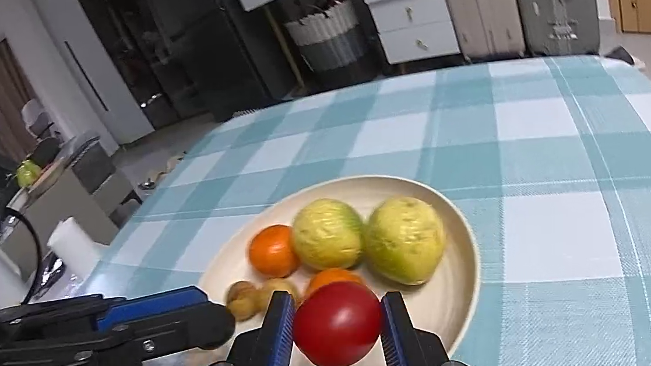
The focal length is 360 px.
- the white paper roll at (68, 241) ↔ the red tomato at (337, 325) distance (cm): 62.5
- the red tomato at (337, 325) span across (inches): 1.2
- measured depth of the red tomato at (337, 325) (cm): 11.2
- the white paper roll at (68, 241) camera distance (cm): 51.1
